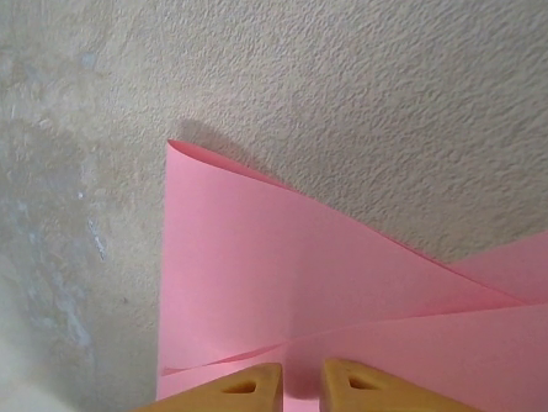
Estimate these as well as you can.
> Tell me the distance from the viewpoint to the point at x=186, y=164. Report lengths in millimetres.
98
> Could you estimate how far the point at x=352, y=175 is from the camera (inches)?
2.9
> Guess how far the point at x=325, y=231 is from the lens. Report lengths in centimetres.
8.1
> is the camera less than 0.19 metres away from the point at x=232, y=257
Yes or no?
Yes.
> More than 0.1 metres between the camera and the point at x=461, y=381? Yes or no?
No.
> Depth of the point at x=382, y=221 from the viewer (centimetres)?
7.4
